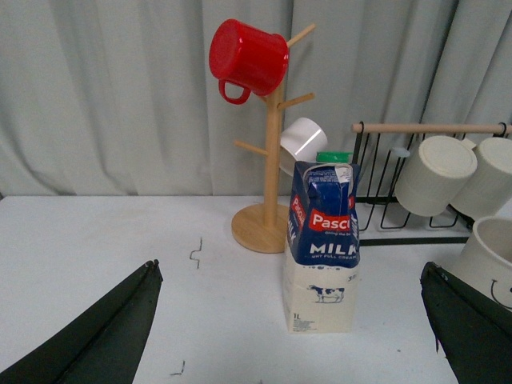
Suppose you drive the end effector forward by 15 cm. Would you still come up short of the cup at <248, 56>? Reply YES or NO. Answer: YES
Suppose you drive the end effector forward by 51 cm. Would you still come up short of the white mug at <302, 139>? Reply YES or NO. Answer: NO
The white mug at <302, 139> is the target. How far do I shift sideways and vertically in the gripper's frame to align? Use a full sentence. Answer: The sideways and vertical offset from the gripper's axis to the white mug at <302, 139> is 5.9 cm right and 8.9 cm down.
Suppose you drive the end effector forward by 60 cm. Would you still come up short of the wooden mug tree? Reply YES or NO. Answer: NO
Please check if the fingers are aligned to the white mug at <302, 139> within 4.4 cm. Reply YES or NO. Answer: NO
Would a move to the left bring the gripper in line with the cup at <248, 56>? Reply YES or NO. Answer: YES
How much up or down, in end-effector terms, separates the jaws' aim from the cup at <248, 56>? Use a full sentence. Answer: The tool-frame vertical offset from the gripper line to the cup at <248, 56> comes out to 3.0 cm up.
